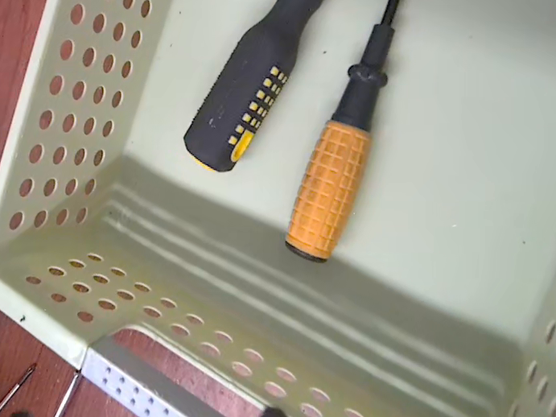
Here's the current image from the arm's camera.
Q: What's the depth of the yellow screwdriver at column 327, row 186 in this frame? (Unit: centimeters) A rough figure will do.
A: 24
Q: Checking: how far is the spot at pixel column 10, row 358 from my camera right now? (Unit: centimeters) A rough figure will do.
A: 31
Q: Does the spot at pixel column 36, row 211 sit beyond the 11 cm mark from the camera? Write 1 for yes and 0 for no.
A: 1
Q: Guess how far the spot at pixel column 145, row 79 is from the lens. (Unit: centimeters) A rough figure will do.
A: 28
